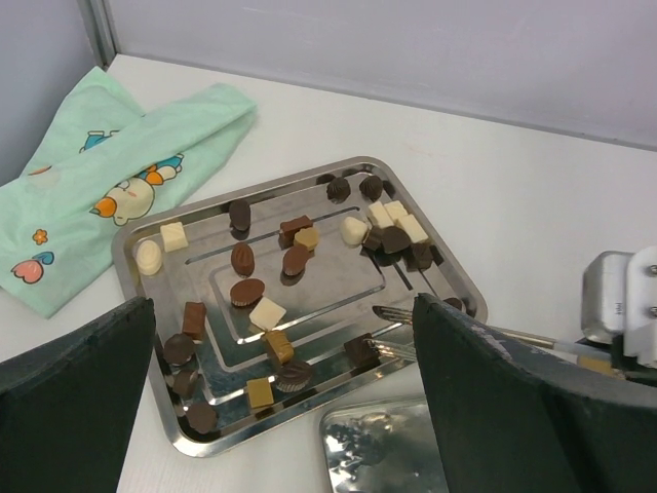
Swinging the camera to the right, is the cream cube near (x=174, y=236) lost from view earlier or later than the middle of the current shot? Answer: earlier
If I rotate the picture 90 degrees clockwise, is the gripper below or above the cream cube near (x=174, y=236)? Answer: below
